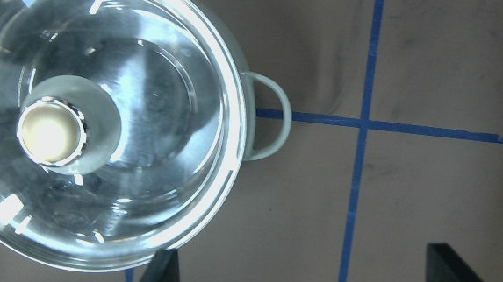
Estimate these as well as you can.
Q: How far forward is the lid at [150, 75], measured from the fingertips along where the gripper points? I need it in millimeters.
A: Estimated 241 millimeters.
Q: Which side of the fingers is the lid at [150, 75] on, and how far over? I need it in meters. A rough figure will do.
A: Around 0.13 meters left.
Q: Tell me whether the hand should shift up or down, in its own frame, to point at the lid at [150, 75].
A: It's up in the gripper's frame.
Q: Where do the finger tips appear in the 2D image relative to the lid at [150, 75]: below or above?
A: In the 2D image, the finger tips are below the lid at [150, 75].
